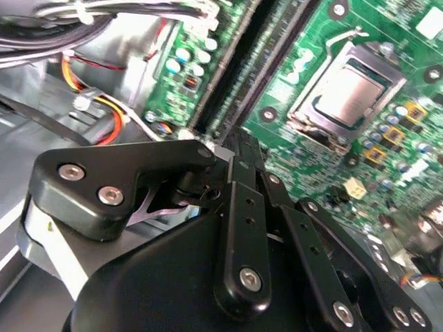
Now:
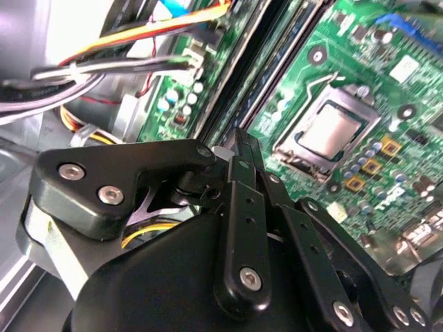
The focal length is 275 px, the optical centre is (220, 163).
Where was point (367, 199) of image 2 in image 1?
[387, 174]
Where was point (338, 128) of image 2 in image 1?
[359, 91]
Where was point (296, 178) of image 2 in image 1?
[312, 150]
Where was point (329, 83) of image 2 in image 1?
[351, 40]
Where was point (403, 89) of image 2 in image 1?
[431, 47]
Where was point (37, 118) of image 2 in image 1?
[37, 70]
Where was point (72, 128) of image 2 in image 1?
[75, 87]
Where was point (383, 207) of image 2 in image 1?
[405, 184]
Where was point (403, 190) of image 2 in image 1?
[426, 164]
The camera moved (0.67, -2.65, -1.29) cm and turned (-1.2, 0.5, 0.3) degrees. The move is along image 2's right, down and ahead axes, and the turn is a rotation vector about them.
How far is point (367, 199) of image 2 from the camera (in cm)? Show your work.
In image 1: (387, 174)
Lens distortion: small
With the camera's turn undone = (387, 174) rotated by (1.2, -0.5, -0.3) degrees = (384, 167)
Parallax in y = 167 − 199 = -32 px
Pixels from centre = 167 − 163 = 4 px
Depth = (focal length × move down − pixels from centre × move ahead) ÷ parallax = (275 × (-2.65) − 4 × (-1.29)) ÷ (-32) = (-728.75 − (-5.16)) ÷ (-32) = -723.59 ÷ (-32) = 22.6 cm
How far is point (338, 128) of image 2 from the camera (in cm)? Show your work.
In image 1: (359, 91)
Lens distortion: small
With the camera's turn undone = (359, 91) rotated by (1.2, -0.5, -0.3) degrees = (356, 84)
Parallax in y = 84 − 128 = -44 px
Pixels from centre = 84 − 163 = -79 px
Depth = (focal length × move down − pixels from centre × move ahead) ÷ parallax = (275 × (-2.65) − (-79) × (-1.29)) ÷ (-44) = (-728.75 − 101.91) ÷ (-44) = -830.66 ÷ (-44) = 18.9 cm
